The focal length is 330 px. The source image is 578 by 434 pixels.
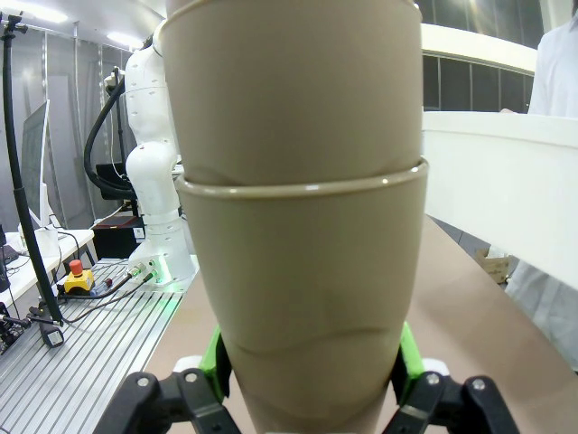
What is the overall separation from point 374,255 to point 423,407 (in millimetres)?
50

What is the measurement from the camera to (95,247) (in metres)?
2.18

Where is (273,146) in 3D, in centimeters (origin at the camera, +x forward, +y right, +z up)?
(6.1, -0.3, 1.6)

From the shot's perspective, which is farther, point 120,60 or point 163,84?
point 120,60

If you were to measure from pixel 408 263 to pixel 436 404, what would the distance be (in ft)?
0.15

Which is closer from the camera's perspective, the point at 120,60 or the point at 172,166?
the point at 172,166

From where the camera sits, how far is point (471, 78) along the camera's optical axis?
209.32 inches

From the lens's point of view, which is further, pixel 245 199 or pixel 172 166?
pixel 172 166

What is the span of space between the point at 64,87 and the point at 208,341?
13.427ft

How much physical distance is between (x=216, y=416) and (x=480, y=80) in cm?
720.9

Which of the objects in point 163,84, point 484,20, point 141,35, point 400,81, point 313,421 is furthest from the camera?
point 484,20

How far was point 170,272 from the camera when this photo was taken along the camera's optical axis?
858 millimetres

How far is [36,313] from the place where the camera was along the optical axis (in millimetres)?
562

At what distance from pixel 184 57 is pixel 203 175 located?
0.03 meters

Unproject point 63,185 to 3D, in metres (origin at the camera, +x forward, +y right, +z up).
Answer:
(3.205, -2.719, 0.517)

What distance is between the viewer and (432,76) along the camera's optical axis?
546.3cm

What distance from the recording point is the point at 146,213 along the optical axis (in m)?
0.82

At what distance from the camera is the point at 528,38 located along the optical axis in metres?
4.59

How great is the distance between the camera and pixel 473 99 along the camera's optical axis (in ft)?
17.96

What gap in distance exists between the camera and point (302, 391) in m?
0.09

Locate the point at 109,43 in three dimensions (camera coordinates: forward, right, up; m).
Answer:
(3.729, -2.677, 2.757)

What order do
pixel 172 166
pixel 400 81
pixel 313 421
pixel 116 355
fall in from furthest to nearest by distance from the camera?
pixel 172 166 > pixel 116 355 > pixel 313 421 > pixel 400 81

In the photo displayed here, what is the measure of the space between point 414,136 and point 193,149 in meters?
0.05
